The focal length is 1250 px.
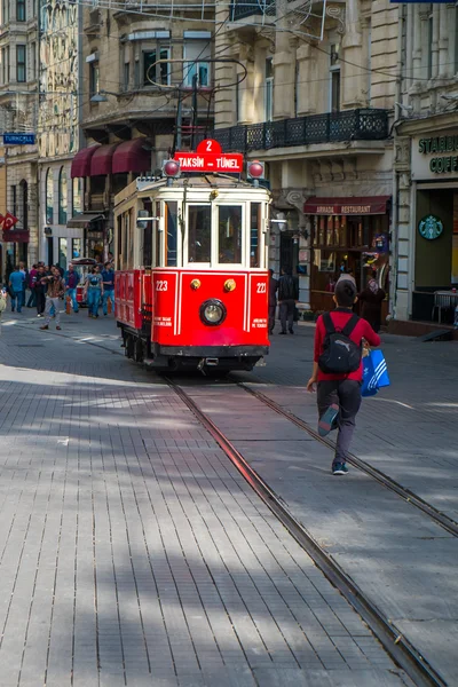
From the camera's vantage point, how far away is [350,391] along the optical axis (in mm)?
10727

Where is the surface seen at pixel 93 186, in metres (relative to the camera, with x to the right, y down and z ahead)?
(-6.03, -7.00, 55.56)

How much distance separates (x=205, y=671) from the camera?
5652 millimetres

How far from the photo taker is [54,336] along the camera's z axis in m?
30.3

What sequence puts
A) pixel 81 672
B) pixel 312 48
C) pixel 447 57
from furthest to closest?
pixel 312 48, pixel 447 57, pixel 81 672

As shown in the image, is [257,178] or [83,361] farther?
[83,361]

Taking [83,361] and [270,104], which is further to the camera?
[270,104]

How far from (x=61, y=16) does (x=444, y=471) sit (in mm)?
51022

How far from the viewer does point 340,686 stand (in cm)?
548

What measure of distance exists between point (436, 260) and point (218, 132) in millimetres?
12881

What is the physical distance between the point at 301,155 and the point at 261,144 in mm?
3187

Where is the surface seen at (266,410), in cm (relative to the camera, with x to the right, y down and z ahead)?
(47, 85, 1580)

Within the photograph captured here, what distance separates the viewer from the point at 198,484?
34.3 feet

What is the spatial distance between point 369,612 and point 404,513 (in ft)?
9.00

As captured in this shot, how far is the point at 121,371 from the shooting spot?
21016 millimetres

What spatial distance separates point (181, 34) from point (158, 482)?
125 feet

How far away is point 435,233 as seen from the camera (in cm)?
3106

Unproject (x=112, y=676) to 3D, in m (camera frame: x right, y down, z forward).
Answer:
(-0.52, 1.48, 5.57)

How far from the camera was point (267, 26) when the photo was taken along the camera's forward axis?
3762 centimetres

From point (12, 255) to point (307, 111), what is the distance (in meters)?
37.0

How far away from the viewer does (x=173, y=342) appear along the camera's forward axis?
60.8ft

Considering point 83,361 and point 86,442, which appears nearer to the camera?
point 86,442

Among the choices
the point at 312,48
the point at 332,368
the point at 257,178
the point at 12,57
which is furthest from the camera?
the point at 12,57
